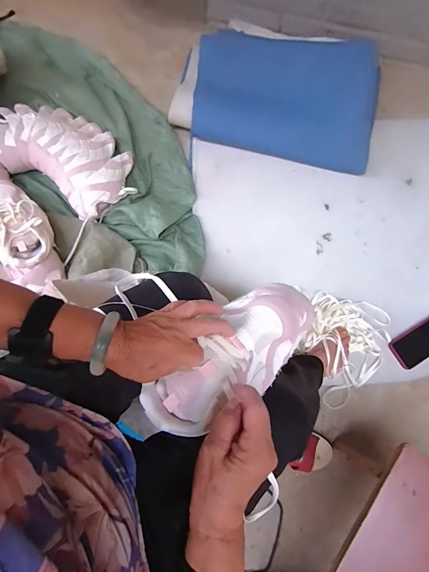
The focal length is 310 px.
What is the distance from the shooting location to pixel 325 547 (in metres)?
0.682

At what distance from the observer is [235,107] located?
3.034 ft

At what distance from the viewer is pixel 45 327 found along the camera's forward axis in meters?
0.287

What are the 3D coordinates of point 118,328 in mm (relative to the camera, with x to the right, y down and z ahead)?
(-97, 43, 315)

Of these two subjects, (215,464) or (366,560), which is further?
(366,560)

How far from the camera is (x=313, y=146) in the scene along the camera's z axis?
0.931 metres

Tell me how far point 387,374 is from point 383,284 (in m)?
0.244

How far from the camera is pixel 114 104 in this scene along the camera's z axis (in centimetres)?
98.3

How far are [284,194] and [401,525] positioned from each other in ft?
2.570

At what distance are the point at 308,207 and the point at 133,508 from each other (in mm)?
818

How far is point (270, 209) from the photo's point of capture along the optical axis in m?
0.899

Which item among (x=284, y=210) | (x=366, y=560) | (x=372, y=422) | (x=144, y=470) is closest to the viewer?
(x=144, y=470)

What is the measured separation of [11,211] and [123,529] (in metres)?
0.688

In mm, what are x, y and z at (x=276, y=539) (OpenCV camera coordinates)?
(148, 600, 718)

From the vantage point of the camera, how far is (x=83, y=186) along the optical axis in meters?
0.783

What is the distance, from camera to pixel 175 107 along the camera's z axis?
885mm

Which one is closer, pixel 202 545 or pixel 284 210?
pixel 202 545

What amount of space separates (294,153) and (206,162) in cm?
27.0

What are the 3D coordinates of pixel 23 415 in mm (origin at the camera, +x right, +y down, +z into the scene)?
(-198, 134, 325)

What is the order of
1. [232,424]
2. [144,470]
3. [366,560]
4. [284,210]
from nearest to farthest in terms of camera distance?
[232,424] → [144,470] → [366,560] → [284,210]

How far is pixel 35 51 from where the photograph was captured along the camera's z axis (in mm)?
982

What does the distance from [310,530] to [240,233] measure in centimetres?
76.2

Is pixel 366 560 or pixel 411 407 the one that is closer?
pixel 366 560
